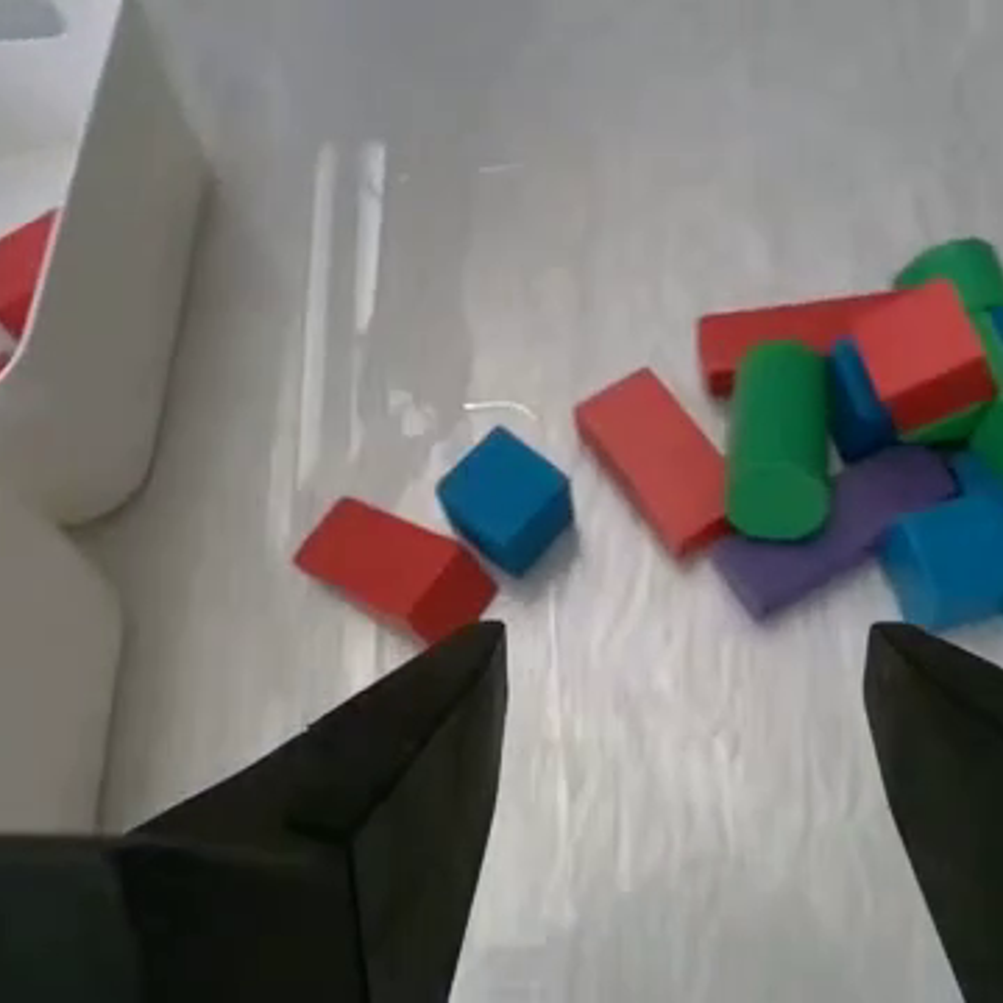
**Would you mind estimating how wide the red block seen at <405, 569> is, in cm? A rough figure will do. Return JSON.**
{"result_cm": 3}

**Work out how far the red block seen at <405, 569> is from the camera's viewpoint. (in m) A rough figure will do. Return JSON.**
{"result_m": 0.27}

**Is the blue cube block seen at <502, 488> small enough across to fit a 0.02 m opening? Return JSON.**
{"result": false}

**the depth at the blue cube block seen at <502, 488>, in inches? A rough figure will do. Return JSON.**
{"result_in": 11}

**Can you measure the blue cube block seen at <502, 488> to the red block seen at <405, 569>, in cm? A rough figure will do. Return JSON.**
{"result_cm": 4}

